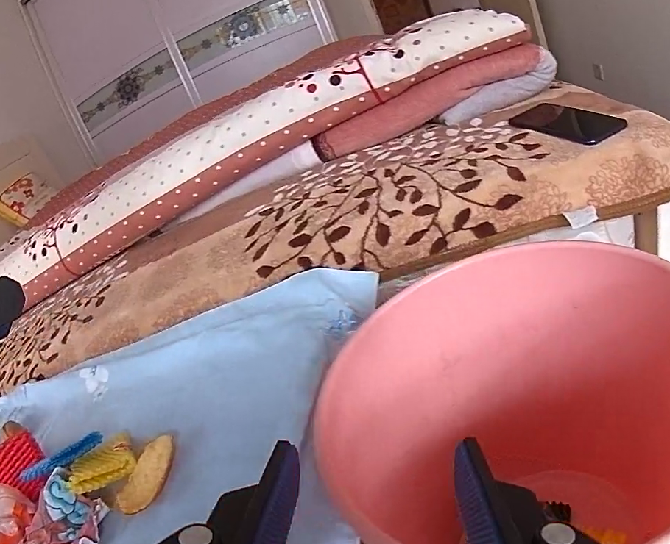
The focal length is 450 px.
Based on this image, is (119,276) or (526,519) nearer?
(526,519)

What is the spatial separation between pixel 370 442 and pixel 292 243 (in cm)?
28.0

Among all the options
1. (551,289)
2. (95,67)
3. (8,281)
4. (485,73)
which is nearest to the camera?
(8,281)

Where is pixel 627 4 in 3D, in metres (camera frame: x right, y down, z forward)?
(1.081, -1.115, 1.274)

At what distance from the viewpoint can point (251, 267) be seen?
496mm

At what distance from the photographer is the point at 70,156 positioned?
2.476 metres

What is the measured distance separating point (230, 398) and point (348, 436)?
0.426 feet

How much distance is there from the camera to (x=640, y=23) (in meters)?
1.256

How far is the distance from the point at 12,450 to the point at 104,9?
9.547 feet

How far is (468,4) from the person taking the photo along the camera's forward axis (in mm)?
2984

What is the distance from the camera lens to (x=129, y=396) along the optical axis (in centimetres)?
38.8

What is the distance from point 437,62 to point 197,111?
1372 mm

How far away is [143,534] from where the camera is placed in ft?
0.785

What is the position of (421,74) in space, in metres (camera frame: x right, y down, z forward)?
(0.113, -0.280, 0.586)

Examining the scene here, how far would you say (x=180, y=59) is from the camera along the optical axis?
2.427 meters

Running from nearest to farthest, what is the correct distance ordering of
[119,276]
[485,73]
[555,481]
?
[555,481]
[485,73]
[119,276]

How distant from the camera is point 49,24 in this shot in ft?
7.394

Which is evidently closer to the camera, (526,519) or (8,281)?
(526,519)

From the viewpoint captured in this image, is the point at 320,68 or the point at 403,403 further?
the point at 320,68

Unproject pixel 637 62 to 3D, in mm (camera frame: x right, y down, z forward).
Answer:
(1185, -919, 1414)

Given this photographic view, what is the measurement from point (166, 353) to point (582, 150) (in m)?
0.466

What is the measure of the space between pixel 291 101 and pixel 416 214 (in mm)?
289

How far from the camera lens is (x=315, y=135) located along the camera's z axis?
659 mm
